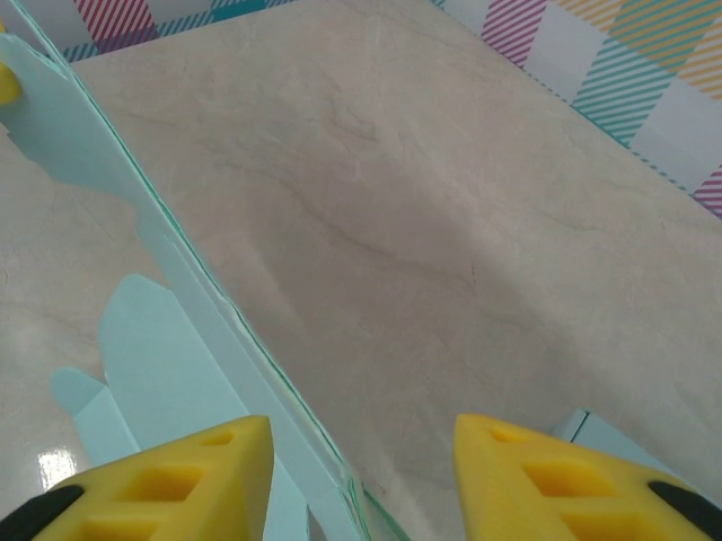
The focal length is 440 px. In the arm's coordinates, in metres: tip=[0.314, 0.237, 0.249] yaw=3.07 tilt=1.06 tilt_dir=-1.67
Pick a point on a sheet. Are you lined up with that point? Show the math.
Sheet: at (169, 361)
Going straight down, the gripper lands at: (341, 529)
Error right in the image ≈ -0.105 m
Error up in the image ≈ 0.081 m
Image right, in the arm's axes = (cos(yaw), sin(yaw)) = (cos(3.07), sin(3.07)) = (-0.997, 0.072)
Image up, in the arm's axes = (-sin(yaw), cos(yaw)) = (-0.072, -0.997)
Move = error right × image right + error up × image up = -0.105 × (-0.997, 0.072) + 0.081 × (-0.072, -0.997) = (0.099, -0.088) m
Goal = tip + move = (0.314, 0.237) + (0.099, -0.088) = (0.413, 0.149) m
Distance to move = √(0.099² + (-0.088)²) = 0.132 m
Lined up (within 0.02 m)? 0.132 ≥ 0.02, so no
